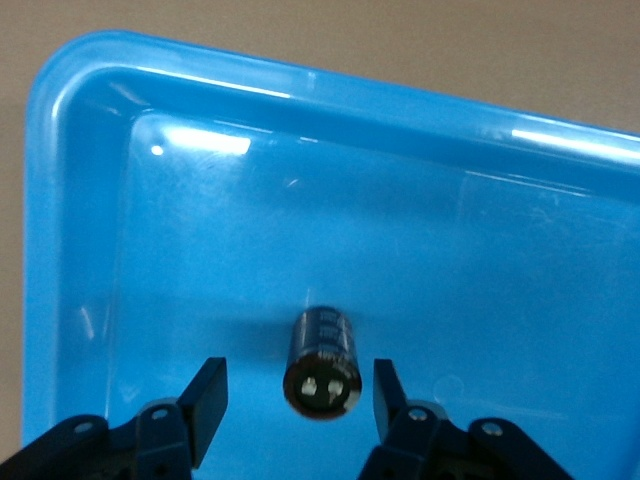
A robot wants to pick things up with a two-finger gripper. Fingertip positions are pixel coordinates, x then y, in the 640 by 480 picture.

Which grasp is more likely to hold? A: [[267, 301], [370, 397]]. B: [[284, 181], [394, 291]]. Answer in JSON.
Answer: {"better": "A", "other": "misses"}

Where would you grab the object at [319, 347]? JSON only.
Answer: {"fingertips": [[265, 350], [381, 348]]}

